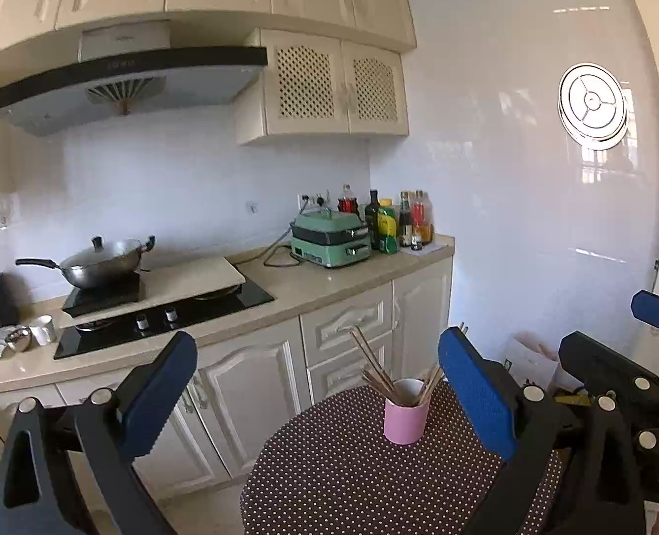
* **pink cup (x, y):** [407, 418]
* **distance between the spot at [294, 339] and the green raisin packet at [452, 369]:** no green raisin packet in this image
